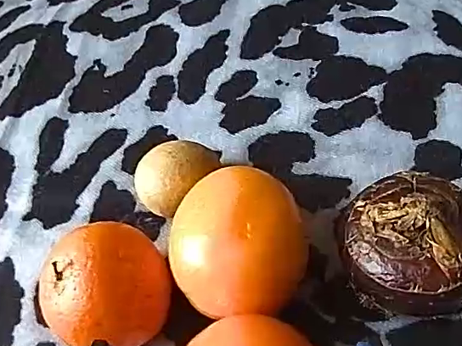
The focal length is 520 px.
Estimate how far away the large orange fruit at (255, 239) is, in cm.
13.6
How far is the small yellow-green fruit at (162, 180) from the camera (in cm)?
16.7
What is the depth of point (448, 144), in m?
0.163
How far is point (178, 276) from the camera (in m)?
0.137
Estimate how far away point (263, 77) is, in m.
0.201
